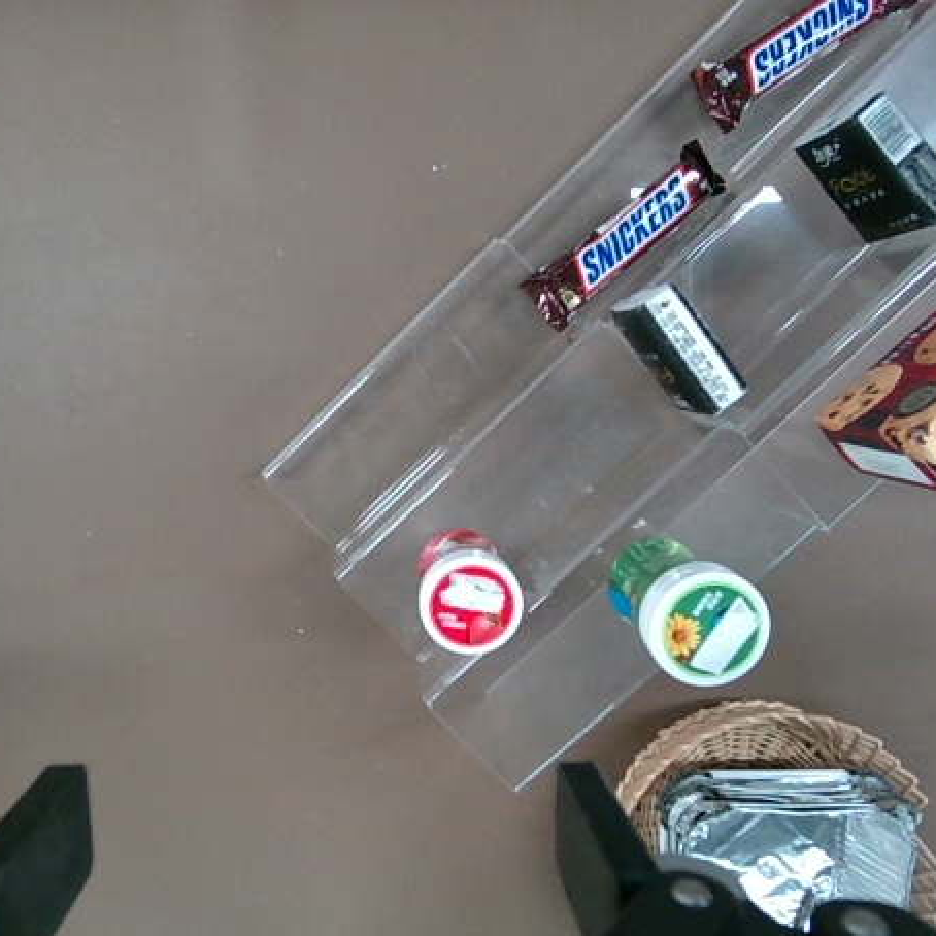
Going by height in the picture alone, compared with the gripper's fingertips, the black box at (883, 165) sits higher.
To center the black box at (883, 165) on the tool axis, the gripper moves 27.0cm right and 19.0cm up.
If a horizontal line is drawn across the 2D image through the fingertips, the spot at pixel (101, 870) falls below it.
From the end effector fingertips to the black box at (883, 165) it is 43.2cm.
